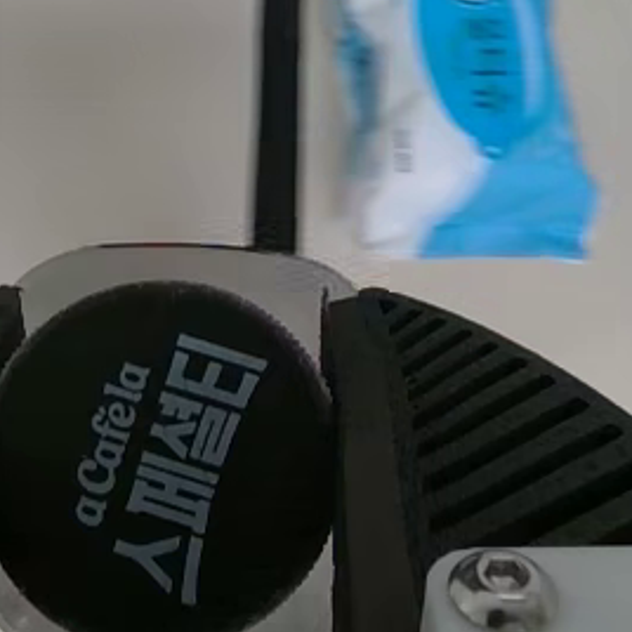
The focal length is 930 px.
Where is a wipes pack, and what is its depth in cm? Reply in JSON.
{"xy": [465, 166], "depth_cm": 31.4}
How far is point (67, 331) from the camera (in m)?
0.094
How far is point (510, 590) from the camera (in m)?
0.063
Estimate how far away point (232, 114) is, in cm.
37.1
